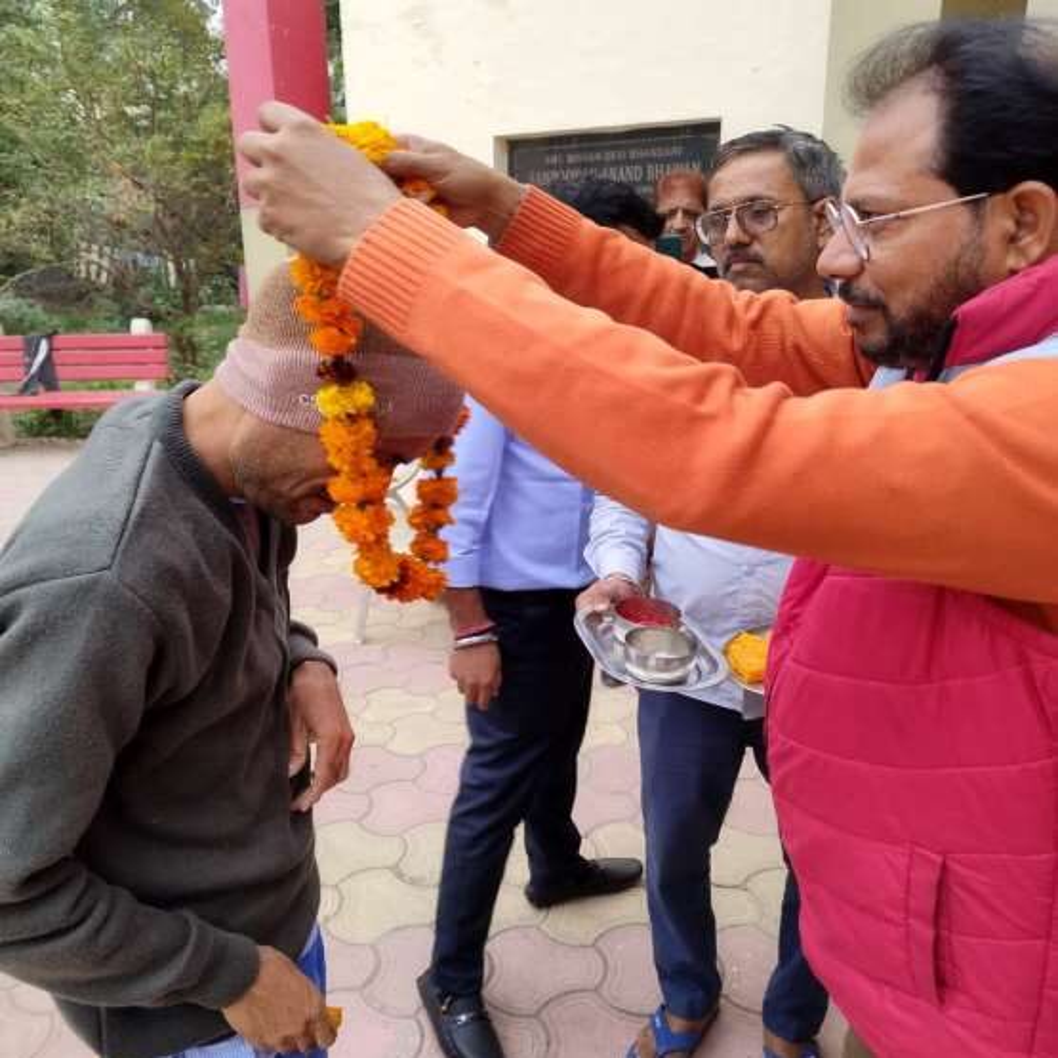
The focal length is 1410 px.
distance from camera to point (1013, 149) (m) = 1.4
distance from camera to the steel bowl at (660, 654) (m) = 2.0
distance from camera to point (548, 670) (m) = 2.3
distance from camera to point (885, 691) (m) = 1.4
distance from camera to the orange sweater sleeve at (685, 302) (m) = 1.8
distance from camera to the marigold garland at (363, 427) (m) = 1.5
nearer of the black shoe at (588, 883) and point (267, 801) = point (267, 801)
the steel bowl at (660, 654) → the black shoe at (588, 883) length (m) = 0.9
